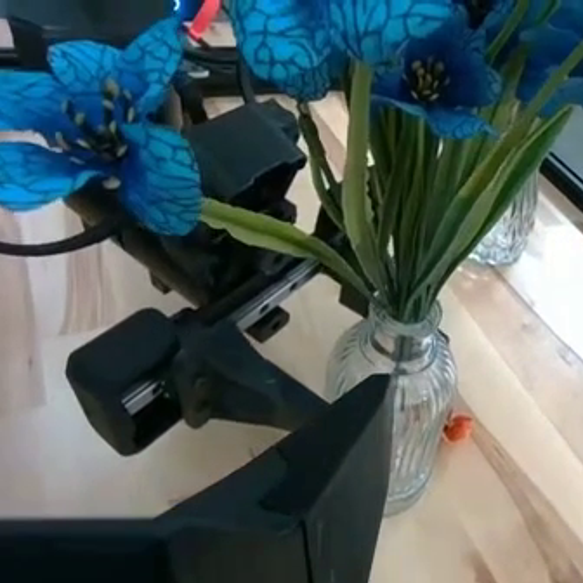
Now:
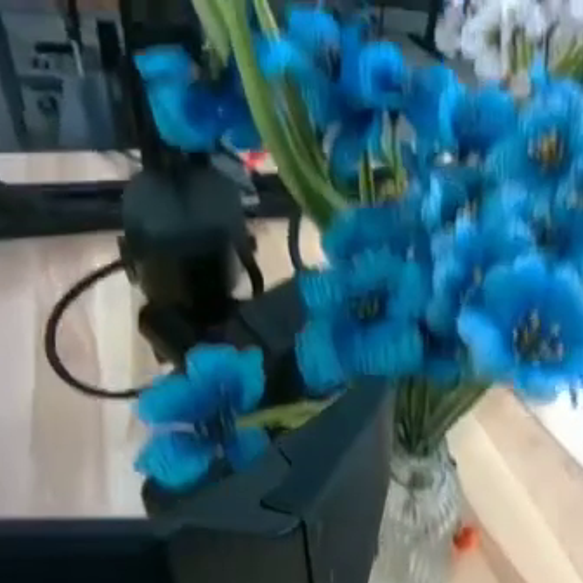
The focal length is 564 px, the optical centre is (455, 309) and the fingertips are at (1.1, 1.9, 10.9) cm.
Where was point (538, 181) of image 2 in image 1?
out of view
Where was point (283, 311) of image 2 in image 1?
[229, 148]
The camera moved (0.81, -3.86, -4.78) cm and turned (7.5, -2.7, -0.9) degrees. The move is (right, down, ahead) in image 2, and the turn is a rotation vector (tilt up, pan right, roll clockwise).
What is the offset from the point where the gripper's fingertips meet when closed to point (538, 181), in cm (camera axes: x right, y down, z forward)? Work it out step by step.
Match in image 1: out of view, so can't triangulate
Estimated depth ≈ 15.2 cm
Right of the camera = (x − centre x) × depth / focal length = (538 − 455) × 15.2 / 564 = 2.2 cm
Down from the camera = (y − centre y) × depth / focal length = (181 − 309) × 15.2 / 564 = -3.4 cm
From the fingertips = (right, down, depth) − fingertips = (2.2, -3.4, 15.2) − (1.1, 1.9, 10.9) = (1.1, -5.3, 4.3) cm
Would closing now pinch that exact spot? no
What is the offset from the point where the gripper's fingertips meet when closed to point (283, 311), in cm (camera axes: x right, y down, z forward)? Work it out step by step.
Match in image 1: (229, 148)
Lens distortion: small
Corrected for the turn = (229, 148) rotated by (-7.5, 2.7, 0.9) degrees = (267, 224)
Parallax in y = 224 − 311 = -87 px
Pixels from centre = 224 − 309 = -85 px
Depth = (focal length × move down − pixels from centre × move ahead) / parallax = (564 × (-3.86) − (-85) × (-4.78)) / (-87) = (-2177.04 − 406.3) / (-87) = -2583.34 / (-87) = 29.7 cm
Right of the camera = (x − centre x) × depth / focal length = (283 − 455) × 29.7 / 564 = -9.1 cm
Down from the camera = (y − centre y) × depth / focal length = (311 − 309) × 29.7 / 564 = 0.1 cm
From the fingertips = (right, down, depth) − fingertips = (-9.1, 0.1, 29.7) − (1.1, 1.9, 10.9) = (-10.2, -1.8, 18.8) cm
Would closing now pinch that exact spot? no
